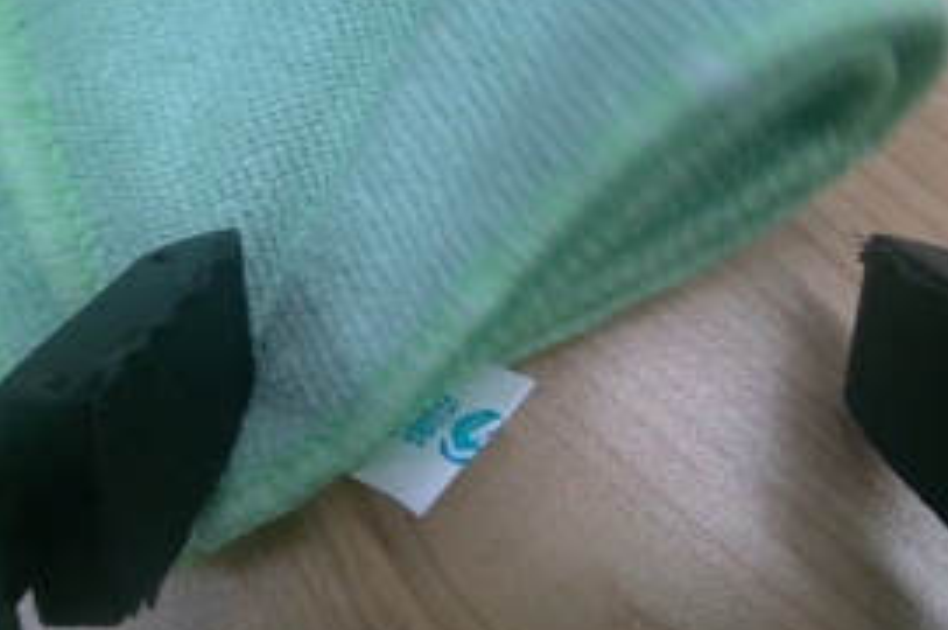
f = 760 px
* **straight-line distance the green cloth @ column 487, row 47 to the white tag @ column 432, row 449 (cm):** 5.0
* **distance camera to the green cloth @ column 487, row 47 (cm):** 9.4
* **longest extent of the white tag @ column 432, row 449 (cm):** 2.1
